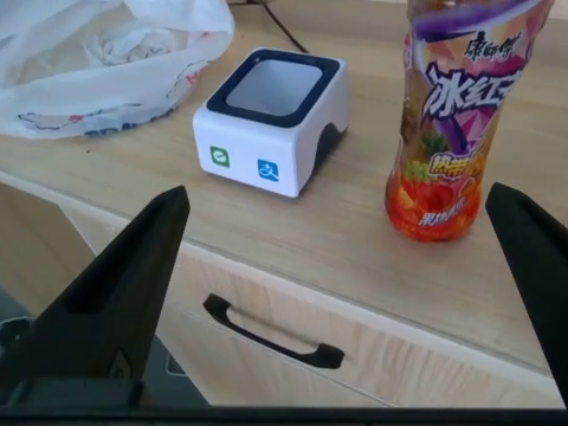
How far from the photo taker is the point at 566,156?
30.2cm

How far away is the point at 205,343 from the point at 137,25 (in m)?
0.431

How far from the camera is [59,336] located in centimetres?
7.3

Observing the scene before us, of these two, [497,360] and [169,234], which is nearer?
[169,234]

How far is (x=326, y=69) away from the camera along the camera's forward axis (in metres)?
0.307

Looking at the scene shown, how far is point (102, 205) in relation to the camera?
0.341 meters

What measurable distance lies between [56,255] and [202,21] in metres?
1.116

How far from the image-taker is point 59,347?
7.1cm

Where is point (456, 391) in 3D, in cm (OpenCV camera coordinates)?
(11.8, 12.2, 25.6)

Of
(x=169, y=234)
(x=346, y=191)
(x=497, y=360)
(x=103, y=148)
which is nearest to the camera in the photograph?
(x=169, y=234)

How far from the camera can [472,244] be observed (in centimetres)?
25.8

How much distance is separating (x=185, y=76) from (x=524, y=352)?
37.9 cm

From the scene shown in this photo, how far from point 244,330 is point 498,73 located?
0.900 ft

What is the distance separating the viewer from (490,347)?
214 millimetres

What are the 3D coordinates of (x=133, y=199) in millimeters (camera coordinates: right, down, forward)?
(-129, -12, 342)

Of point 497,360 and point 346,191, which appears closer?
point 497,360

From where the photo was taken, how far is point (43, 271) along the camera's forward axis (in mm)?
1256

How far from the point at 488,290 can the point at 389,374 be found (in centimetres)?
10.2

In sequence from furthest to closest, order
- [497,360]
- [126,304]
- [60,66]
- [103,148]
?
[60,66]
[103,148]
[497,360]
[126,304]

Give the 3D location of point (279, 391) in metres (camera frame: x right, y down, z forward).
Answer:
(-0.004, 0.211, 0.458)

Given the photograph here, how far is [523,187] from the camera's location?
0.941ft

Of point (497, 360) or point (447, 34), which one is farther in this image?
point (497, 360)

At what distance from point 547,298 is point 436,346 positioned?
15.2cm
